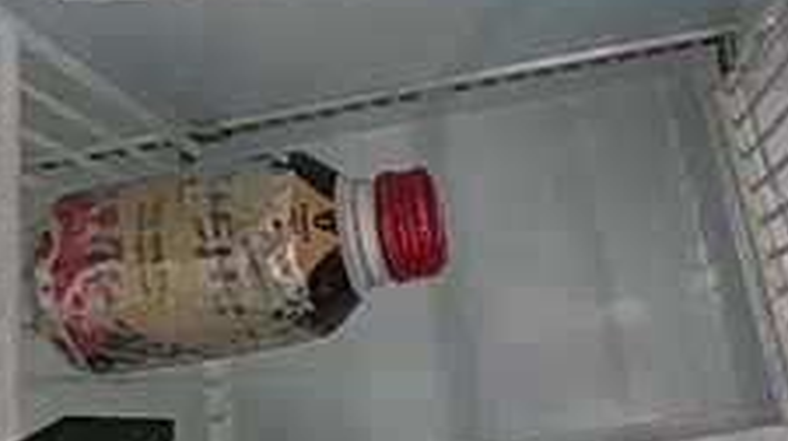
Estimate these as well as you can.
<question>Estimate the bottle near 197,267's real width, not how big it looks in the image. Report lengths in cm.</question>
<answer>5.7</answer>
